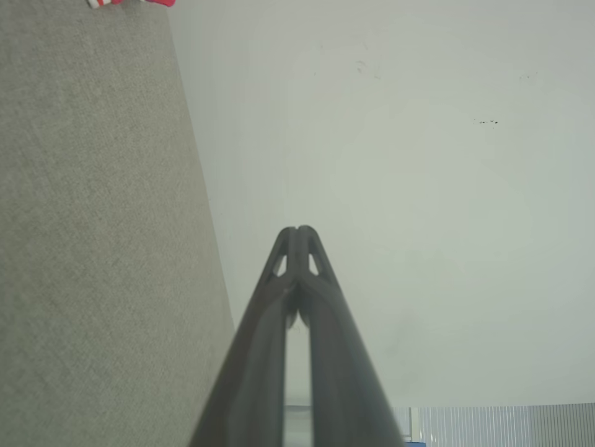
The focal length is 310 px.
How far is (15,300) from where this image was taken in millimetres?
146

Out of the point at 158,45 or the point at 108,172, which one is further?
the point at 158,45

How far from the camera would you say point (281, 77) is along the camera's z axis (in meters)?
0.521

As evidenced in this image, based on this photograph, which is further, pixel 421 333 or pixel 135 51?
pixel 421 333

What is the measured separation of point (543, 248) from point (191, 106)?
88.3 centimetres

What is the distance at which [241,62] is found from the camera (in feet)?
1.667

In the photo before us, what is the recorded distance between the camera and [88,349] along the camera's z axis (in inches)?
7.66

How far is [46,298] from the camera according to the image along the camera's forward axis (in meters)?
0.164

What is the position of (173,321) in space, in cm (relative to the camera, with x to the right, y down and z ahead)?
(-12.3, 9.8, 30.8)

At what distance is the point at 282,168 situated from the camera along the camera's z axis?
624mm

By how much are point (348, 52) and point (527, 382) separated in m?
1.138

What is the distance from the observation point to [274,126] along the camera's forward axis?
1.880 ft

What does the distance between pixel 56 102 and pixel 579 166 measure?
33.86 inches

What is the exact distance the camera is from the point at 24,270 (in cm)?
15.0

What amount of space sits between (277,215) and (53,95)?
0.539 metres

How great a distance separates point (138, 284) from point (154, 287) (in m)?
0.024

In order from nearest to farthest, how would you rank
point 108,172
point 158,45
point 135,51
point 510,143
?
point 108,172 → point 135,51 → point 158,45 → point 510,143

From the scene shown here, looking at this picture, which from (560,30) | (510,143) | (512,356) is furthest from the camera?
(512,356)

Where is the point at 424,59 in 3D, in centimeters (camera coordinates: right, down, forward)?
(21.8, -28.2, 49.9)

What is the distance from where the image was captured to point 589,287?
81.6cm

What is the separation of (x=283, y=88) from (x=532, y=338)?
1.042 m

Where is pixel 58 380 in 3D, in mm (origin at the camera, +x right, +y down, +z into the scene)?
(-136, 90, 173)

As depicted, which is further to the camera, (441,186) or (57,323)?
(441,186)
